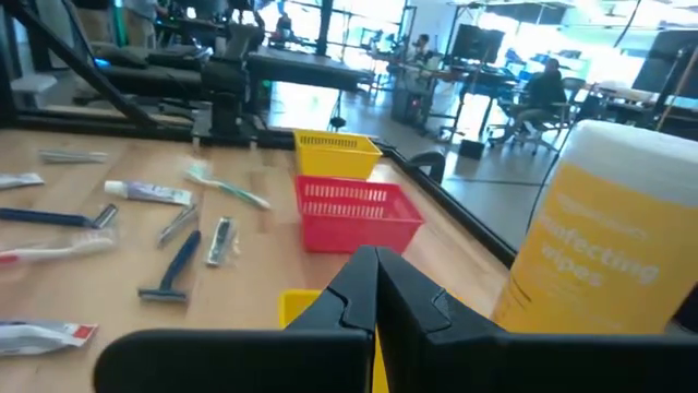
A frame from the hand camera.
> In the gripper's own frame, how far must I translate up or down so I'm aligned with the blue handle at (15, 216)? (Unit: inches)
3.7 in down.
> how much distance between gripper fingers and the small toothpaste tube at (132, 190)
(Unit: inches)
17.4 in.
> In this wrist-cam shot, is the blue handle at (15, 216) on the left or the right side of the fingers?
Left.
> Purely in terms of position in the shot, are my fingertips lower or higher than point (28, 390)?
Higher.
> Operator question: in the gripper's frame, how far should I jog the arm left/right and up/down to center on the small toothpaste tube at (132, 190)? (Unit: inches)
11.2 in left and 3.7 in down.
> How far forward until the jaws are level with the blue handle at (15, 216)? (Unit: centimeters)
24.6 cm.
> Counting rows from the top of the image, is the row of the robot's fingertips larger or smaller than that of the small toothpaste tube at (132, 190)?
Larger.
